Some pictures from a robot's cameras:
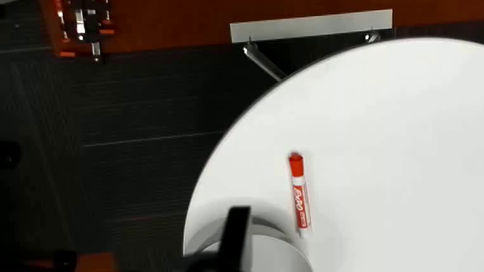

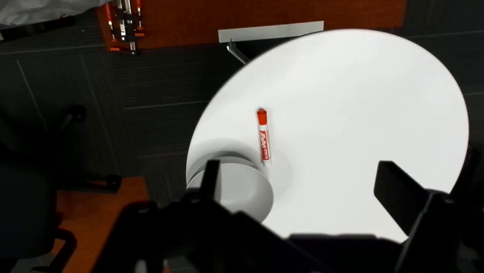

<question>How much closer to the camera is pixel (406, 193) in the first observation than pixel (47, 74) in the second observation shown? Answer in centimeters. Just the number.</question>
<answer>55.8</answer>
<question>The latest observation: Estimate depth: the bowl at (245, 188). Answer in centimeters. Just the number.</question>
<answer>60.0</answer>
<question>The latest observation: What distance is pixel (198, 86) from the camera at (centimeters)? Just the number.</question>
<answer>122.4</answer>
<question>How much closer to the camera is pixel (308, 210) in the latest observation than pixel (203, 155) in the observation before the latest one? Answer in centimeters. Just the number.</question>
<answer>68.3</answer>
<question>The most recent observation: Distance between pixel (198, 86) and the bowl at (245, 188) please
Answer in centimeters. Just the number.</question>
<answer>72.7</answer>
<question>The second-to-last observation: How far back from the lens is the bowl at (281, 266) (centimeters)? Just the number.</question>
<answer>61.8</answer>
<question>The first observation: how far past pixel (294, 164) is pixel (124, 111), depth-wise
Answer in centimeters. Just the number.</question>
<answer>72.8</answer>
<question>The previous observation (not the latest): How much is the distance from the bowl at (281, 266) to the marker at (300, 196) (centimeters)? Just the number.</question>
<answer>10.4</answer>
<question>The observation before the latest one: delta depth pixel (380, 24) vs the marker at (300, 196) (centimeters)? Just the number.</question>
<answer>62.4</answer>
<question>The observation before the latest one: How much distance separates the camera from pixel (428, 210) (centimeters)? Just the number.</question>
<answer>62.1</answer>
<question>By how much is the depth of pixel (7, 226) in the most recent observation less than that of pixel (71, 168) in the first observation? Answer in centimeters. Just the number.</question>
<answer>40.0</answer>
